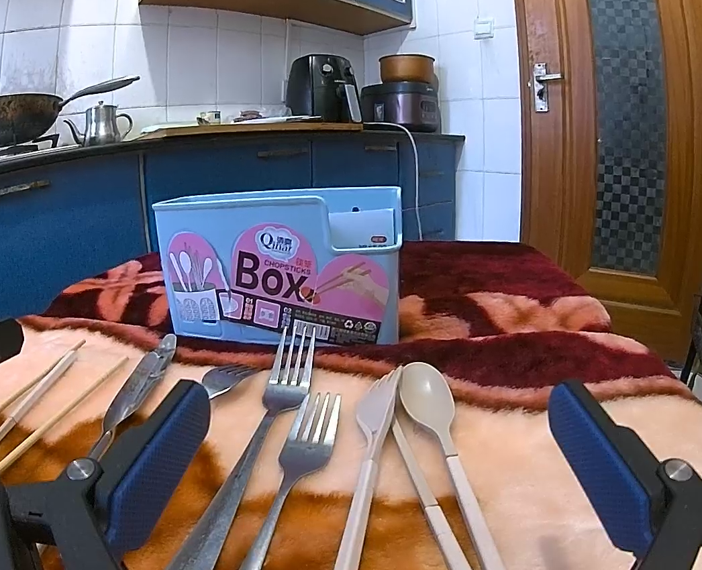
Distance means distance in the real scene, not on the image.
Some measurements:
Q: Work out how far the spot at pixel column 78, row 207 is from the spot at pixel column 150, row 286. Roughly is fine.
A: 42 cm
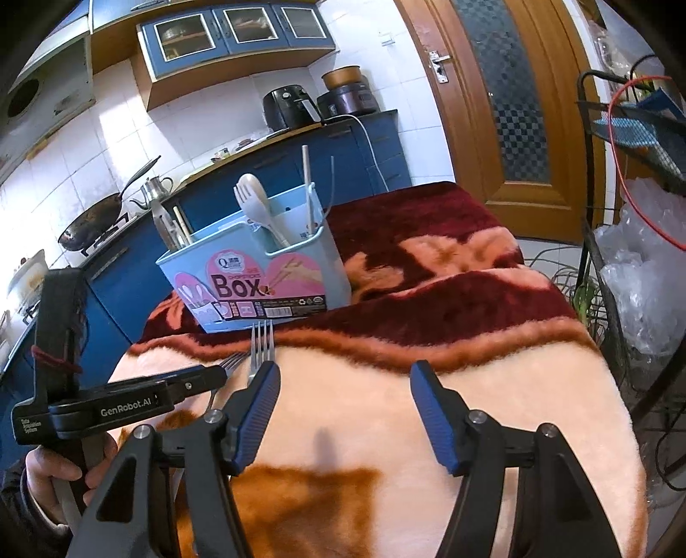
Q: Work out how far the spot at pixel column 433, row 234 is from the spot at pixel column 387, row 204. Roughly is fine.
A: 16 cm
